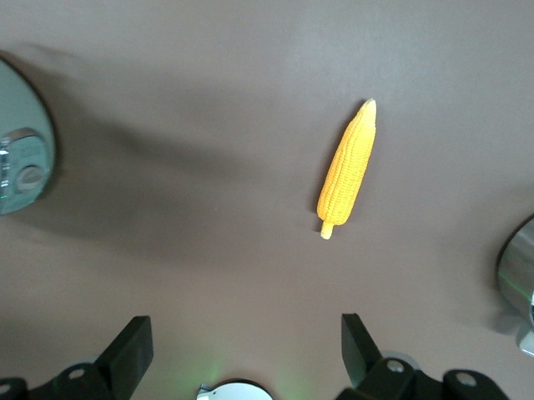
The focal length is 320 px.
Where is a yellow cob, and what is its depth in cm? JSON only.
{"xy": [353, 153], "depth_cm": 44.0}
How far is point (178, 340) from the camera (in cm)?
62.1
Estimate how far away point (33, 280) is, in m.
0.583
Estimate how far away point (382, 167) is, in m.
0.482
